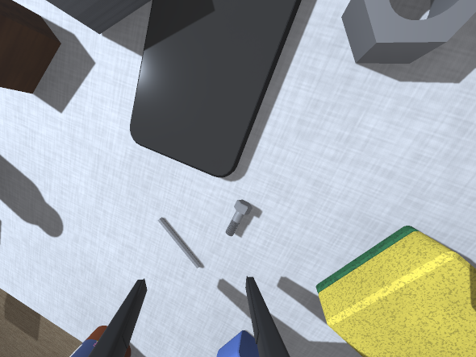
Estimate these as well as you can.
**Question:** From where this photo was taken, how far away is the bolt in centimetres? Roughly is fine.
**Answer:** about 12cm

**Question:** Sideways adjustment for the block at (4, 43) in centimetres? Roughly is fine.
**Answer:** 12cm to the left

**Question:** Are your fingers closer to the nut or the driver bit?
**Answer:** the driver bit

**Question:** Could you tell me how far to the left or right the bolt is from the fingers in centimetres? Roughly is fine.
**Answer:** 3cm to the right

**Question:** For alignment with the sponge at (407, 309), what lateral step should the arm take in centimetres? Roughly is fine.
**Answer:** 10cm to the right

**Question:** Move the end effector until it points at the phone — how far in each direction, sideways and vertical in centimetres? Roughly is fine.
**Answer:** 1cm to the right, 11cm up

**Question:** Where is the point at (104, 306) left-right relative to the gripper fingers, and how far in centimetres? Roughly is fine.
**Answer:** 10cm to the left

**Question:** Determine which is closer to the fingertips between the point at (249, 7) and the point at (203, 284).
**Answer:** the point at (203, 284)

